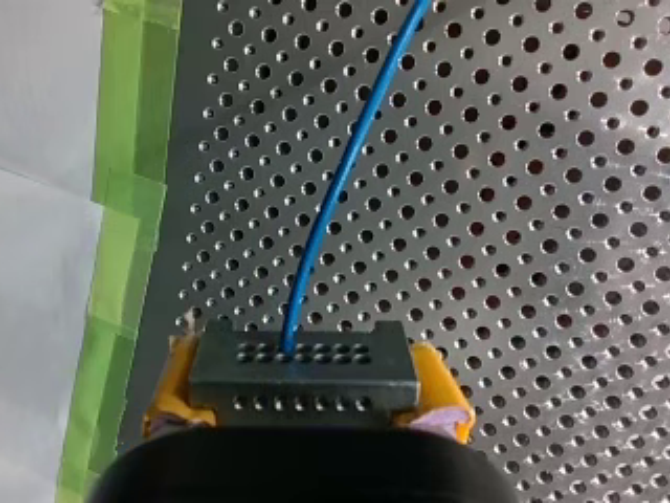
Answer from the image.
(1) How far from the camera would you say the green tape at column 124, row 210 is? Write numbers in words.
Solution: Forty-one centimetres.
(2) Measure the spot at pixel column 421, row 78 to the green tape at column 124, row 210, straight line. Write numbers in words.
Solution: Twenty-one centimetres.
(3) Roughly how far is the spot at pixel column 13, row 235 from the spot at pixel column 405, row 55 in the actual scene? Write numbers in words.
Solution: Thirty centimetres.
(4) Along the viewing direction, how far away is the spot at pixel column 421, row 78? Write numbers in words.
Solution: Thirty-five centimetres.
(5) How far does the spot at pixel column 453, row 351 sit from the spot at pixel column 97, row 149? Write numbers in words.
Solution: Twenty-six centimetres.
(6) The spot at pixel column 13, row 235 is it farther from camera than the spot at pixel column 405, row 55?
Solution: Yes.
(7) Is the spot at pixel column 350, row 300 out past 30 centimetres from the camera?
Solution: Yes.
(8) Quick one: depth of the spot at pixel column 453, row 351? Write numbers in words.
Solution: Thirty-nine centimetres.
